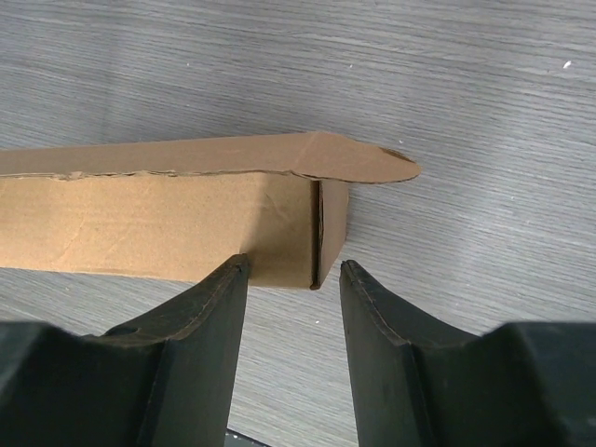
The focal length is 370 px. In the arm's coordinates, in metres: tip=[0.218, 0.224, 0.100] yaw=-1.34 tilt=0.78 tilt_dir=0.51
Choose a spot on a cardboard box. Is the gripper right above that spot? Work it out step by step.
Cardboard box: at (162, 209)
Where the gripper would land: (292, 267)
Error right in the image ≈ -0.053 m
Error up in the image ≈ 0.023 m
Image right, in the arm's axes = (cos(yaw), sin(yaw)) = (cos(-1.34), sin(-1.34)) = (0.229, -0.973)
Image up, in the arm's axes = (-sin(yaw), cos(yaw)) = (0.973, 0.229)
Move = error right × image right + error up × image up = -0.053 × (0.229, -0.973) + 0.023 × (0.973, 0.229) = (0.010, 0.057) m
Target = tip + move = (0.218, 0.224) + (0.010, 0.057) = (0.228, 0.281) m
Length of the move = √(0.010² + 0.057²) = 0.058 m
Lined up (within 0.02 m)? 0.058 ≥ 0.02, so no
